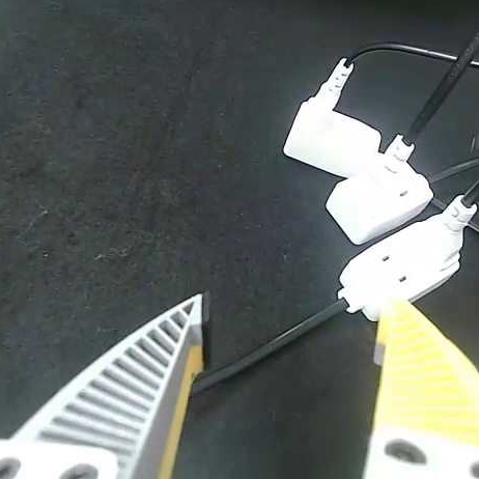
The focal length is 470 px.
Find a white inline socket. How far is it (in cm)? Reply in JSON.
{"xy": [370, 203], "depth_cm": 22.8}
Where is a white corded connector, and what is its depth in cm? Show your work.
Location: (414, 260)
Endpoints: (346, 300), (462, 233)
Size in the image = √((462 − 346)² + (300 − 233)²) = 134 px
Real size ≈ 5.6 cm
Depth = focal length × real size / size in the image = 470 × 5.6 / 134 = 19.6 cm
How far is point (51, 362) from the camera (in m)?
0.187
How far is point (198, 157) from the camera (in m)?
0.253
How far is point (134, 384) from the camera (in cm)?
9.2
